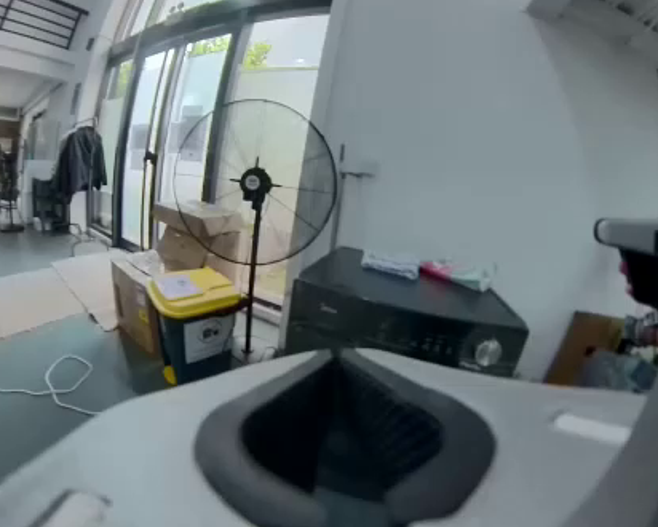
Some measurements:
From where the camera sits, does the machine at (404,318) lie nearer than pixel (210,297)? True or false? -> True
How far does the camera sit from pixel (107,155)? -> About 215.3cm
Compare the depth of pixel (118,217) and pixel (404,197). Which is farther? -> Pixel (118,217)
